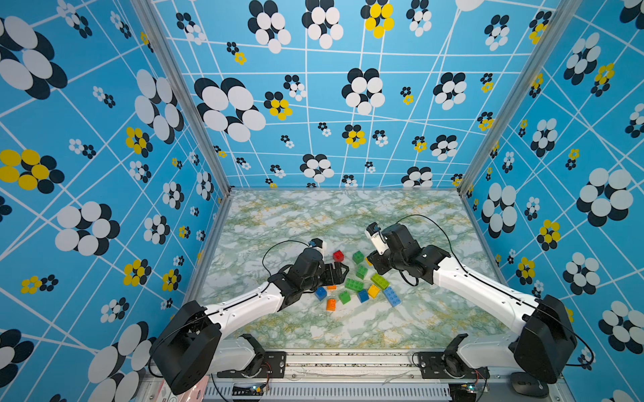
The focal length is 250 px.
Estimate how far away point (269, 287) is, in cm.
58.8
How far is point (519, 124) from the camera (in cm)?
89.8
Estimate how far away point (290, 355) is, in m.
0.78
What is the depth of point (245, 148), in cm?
108.7
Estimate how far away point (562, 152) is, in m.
0.74
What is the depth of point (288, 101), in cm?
93.4
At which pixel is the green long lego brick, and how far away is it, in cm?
(352, 284), 90.1 cm
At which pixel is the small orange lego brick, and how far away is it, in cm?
(331, 305), 84.6 cm
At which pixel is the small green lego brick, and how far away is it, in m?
(344, 296), 0.872 m
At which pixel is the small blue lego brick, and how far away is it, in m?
(363, 296), 0.883 m
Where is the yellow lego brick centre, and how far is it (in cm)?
(373, 291), 88.2 cm
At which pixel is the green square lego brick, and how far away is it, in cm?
(358, 256), 95.4 cm
